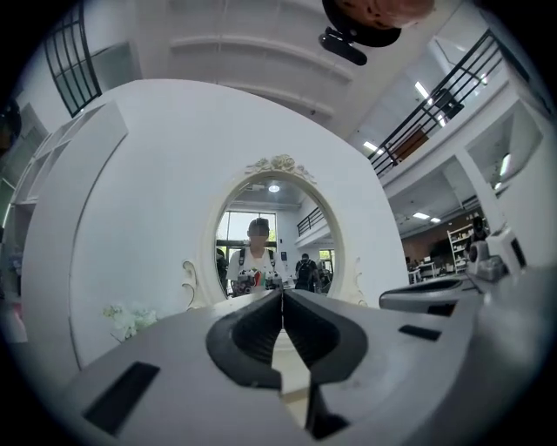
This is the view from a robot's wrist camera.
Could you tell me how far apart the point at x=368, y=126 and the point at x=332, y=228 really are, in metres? ~4.736 m
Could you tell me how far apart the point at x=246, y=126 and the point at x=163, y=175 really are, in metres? ~0.495 m
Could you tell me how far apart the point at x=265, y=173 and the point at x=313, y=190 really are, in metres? ~0.216 m
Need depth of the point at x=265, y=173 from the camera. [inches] That's 19.6 in.
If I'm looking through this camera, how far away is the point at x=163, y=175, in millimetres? I'd estimate 408 mm.
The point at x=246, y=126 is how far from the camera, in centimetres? Looks like 61.8 cm.
